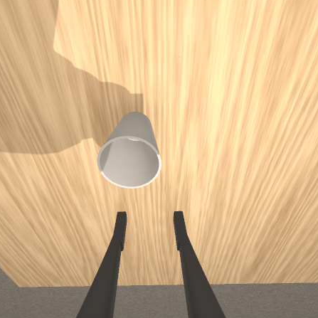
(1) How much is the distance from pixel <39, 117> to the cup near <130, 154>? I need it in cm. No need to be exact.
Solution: Approximately 16 cm.
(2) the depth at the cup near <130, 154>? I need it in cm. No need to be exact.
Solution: I'd estimate 30 cm.
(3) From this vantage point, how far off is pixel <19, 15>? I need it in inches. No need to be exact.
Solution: Maybe 9 in.
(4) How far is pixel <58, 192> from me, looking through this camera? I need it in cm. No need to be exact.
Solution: Roughly 39 cm.
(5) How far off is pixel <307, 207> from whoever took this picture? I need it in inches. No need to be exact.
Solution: Maybe 17 in.
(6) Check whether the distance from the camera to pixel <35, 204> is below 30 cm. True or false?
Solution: false
